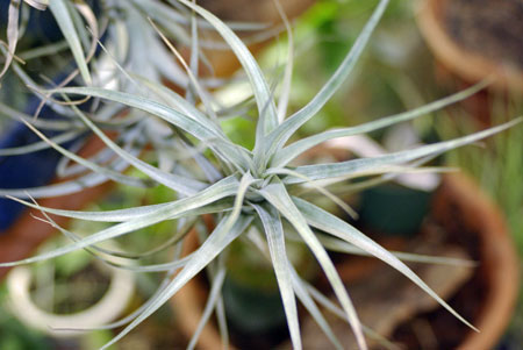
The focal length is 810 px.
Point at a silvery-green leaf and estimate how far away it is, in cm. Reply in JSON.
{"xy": [124, 212], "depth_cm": 38.5}
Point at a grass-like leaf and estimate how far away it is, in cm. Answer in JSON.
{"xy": [369, 126], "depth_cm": 41.4}
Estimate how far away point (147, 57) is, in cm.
54.3
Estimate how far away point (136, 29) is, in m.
0.538
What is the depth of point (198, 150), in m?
0.434
